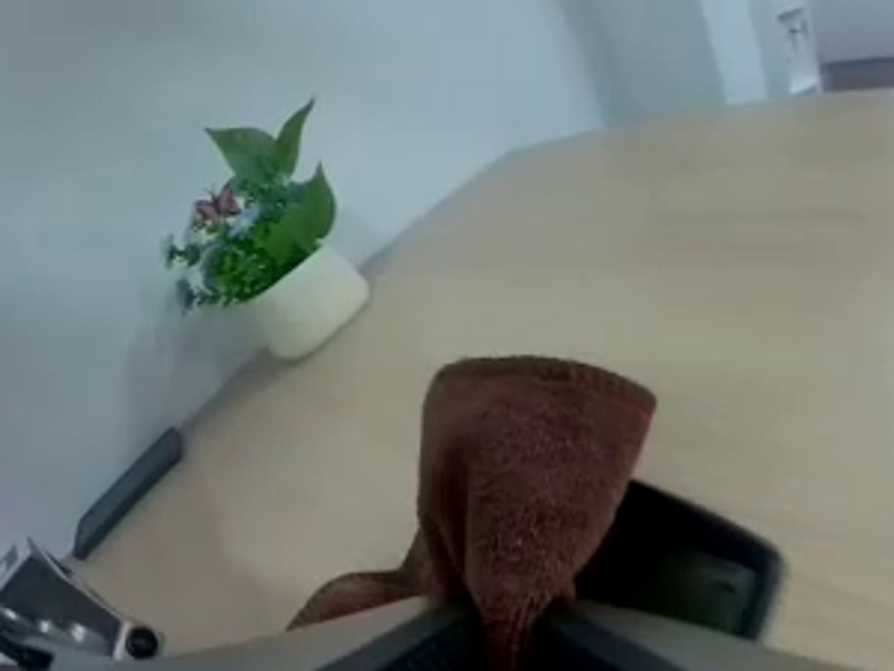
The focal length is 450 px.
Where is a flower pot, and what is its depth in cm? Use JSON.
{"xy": [320, 293], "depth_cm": 42.5}
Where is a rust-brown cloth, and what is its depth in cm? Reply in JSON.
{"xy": [531, 445], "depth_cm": 10.4}
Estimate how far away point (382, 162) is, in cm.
61.0
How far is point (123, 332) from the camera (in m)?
0.40
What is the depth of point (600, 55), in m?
0.97
